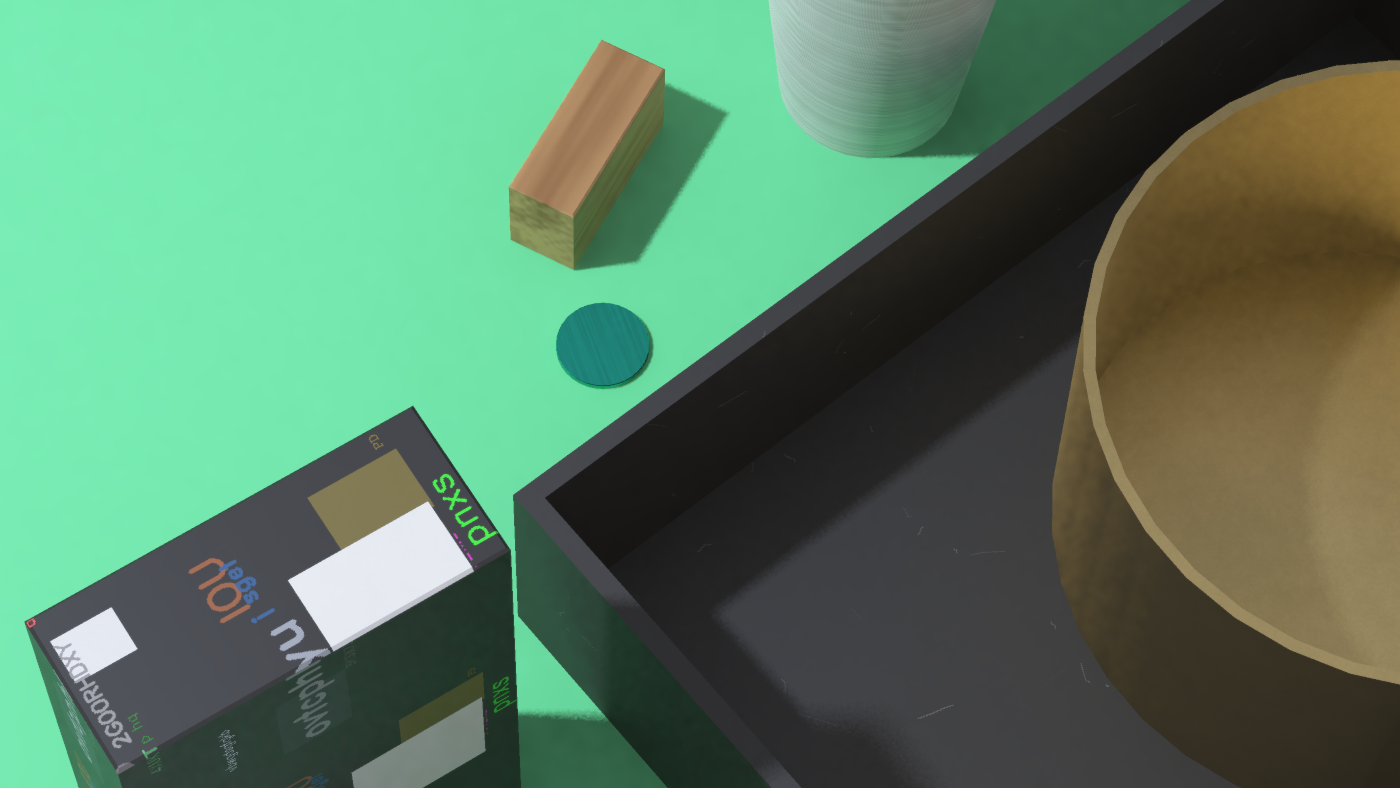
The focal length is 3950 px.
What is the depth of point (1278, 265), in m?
1.068
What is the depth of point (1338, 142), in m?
1.018
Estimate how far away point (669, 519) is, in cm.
103.1
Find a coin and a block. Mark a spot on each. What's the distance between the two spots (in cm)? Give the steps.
Coin: at (602, 345), depth ~ 105.7 cm
Block: at (587, 154), depth ~ 105.0 cm
Gap in the image plane ~ 5.1 cm
Depth gap = 105.7 - 105.0 = 0.7 cm
Total distance = sqrt(gap in the image plane**2 + depth gap**2) = sqrt(5.1**2 + 0.7**2) = 5.1 cm
